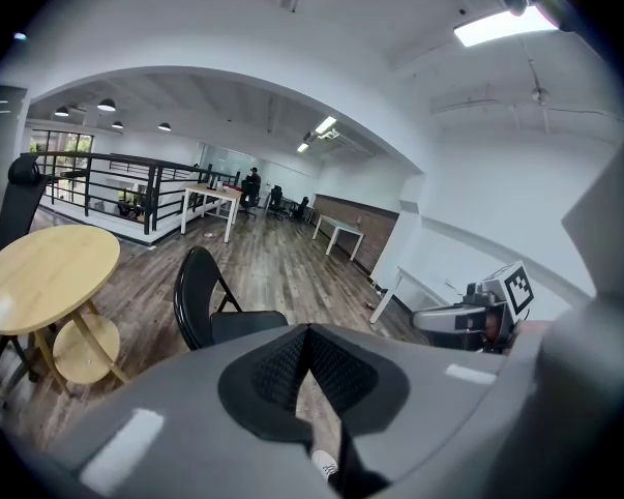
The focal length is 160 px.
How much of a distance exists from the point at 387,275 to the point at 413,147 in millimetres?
2120

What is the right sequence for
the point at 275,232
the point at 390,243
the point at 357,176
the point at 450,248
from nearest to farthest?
the point at 450,248 → the point at 390,243 → the point at 275,232 → the point at 357,176

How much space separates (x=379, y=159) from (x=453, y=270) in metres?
3.216

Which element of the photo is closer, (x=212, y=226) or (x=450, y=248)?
(x=450, y=248)

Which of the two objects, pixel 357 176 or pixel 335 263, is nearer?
pixel 335 263

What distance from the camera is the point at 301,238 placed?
4151mm

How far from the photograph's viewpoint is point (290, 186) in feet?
19.879

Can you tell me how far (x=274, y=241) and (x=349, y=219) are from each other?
2.265 meters

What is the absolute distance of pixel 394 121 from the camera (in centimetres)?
166.0

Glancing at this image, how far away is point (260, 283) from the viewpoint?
1.705 m

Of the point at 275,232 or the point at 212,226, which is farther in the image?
the point at 275,232

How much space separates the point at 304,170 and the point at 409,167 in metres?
4.731

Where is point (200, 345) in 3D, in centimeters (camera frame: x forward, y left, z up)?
(26.5, 24.3, -21.1)

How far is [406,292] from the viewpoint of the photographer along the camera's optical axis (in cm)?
231.0

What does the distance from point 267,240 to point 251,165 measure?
4.250 meters

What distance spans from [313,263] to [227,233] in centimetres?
154.1

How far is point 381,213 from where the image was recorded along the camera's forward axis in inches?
127.26

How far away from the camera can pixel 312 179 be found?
6213 mm

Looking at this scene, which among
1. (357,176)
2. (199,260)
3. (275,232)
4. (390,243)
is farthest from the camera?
(357,176)

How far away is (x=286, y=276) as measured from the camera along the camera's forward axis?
6.696 feet

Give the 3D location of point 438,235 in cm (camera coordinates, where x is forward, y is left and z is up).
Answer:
(198.5, -190.5, 20.7)

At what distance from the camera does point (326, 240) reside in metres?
4.954

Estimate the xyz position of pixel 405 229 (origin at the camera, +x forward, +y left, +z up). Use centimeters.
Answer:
(243.0, -159.0, 34.2)
